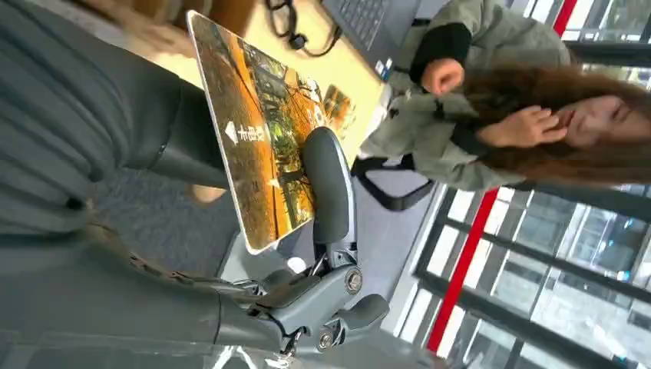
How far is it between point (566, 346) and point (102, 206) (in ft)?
10.412

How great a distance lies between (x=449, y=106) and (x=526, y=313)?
108.08 inches

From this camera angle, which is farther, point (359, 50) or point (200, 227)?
point (200, 227)

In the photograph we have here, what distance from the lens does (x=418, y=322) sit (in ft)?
11.207

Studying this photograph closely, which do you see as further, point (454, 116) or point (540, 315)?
point (540, 315)

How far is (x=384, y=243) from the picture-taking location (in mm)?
2753

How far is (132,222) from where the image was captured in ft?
3.625

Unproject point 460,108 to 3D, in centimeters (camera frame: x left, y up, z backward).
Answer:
(-32.6, 19.1, -80.1)

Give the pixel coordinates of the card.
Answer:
(256,127)

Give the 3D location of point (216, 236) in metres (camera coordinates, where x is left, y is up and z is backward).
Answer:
(0.462, -0.209, -1.401)

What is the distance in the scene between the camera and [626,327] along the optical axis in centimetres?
238.8

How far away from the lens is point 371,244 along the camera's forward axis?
255.6 cm

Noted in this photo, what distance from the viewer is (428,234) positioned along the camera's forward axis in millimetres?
3413

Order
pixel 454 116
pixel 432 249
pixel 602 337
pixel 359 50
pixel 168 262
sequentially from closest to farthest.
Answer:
1. pixel 359 50
2. pixel 454 116
3. pixel 168 262
4. pixel 602 337
5. pixel 432 249

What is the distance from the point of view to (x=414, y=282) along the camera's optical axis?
335.3cm

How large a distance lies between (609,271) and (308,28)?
123.97 inches

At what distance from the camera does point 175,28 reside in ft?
0.788

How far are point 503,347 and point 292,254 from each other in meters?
2.140
